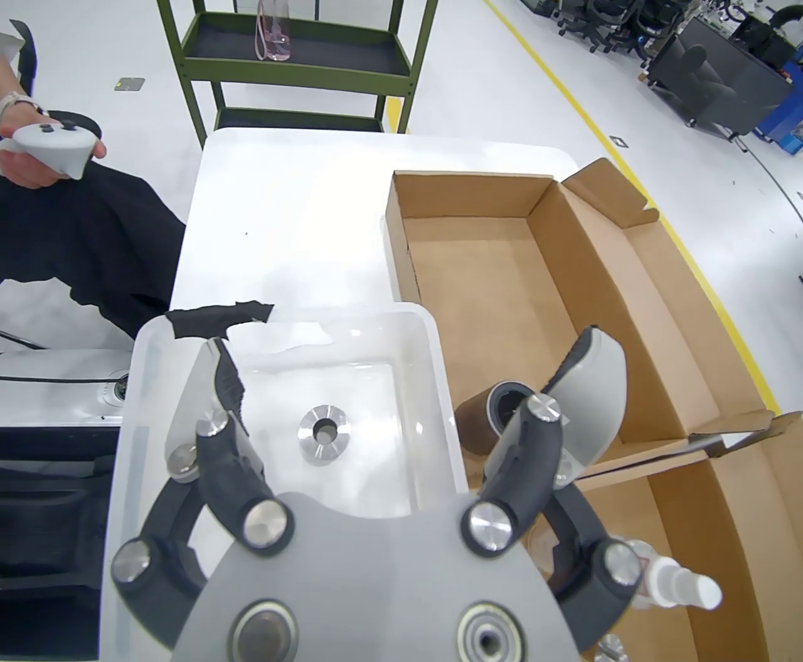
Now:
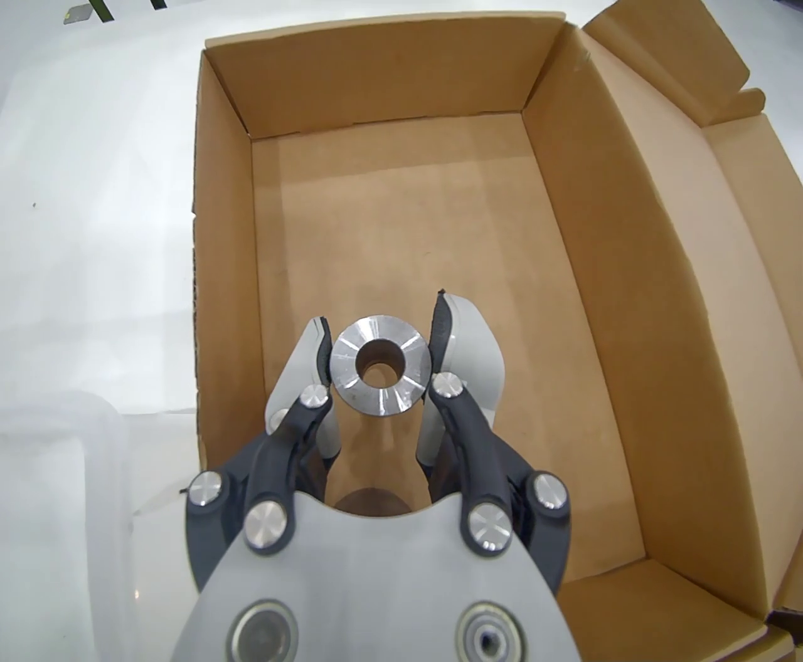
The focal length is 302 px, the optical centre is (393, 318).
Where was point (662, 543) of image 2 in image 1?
[628, 432]
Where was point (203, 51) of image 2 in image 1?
[391, 175]
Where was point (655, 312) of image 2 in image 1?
[604, 310]
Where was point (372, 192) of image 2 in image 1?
[455, 251]
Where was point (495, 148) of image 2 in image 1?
[515, 235]
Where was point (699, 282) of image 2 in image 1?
[620, 294]
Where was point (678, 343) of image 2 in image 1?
[616, 322]
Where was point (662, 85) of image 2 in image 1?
[599, 208]
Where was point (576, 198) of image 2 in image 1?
[560, 261]
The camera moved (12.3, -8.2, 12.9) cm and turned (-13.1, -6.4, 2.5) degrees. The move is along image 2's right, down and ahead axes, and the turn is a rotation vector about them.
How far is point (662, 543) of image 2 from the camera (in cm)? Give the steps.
Same point in image 1: (628, 432)
Lens distortion: too large to triangulate
Depth ≈ 14.3 cm
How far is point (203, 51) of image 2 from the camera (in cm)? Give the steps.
Same point in image 1: (391, 175)
Lens distortion: too large to triangulate
Depth ≈ 14.8 cm
